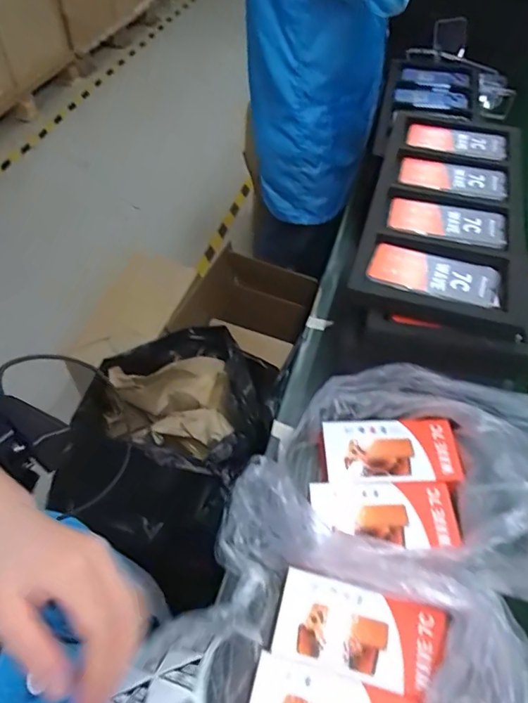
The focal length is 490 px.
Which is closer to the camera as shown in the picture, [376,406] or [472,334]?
[472,334]

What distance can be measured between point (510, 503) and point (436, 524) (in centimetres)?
9.2

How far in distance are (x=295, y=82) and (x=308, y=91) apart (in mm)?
33

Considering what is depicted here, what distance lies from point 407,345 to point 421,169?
342mm

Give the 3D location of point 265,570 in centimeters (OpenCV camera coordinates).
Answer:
(0.1, 27.9, 62.5)

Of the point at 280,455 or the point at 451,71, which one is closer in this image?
the point at 280,455

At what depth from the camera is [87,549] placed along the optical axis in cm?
28.6

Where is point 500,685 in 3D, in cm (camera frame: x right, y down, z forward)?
(21.2, 30.0, 44.0)

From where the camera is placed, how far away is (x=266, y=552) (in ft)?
2.044

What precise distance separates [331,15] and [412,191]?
0.409 meters

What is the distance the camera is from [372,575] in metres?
0.542

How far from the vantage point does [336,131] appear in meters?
1.116

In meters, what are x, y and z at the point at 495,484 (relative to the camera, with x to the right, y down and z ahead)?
(0.279, 0.160, 0.590)

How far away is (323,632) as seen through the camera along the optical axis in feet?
1.787

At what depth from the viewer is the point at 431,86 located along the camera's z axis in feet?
3.918

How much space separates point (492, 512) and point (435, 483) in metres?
0.087

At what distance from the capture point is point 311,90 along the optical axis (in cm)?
104.9

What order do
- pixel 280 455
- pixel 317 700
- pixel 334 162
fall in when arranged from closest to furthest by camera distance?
pixel 317 700
pixel 280 455
pixel 334 162

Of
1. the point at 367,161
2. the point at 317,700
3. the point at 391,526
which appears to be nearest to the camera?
the point at 317,700

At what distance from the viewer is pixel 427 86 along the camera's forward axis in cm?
119.6

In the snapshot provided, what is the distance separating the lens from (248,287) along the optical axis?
1.513m

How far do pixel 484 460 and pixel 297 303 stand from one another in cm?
88.4

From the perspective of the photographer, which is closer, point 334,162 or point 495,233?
point 495,233
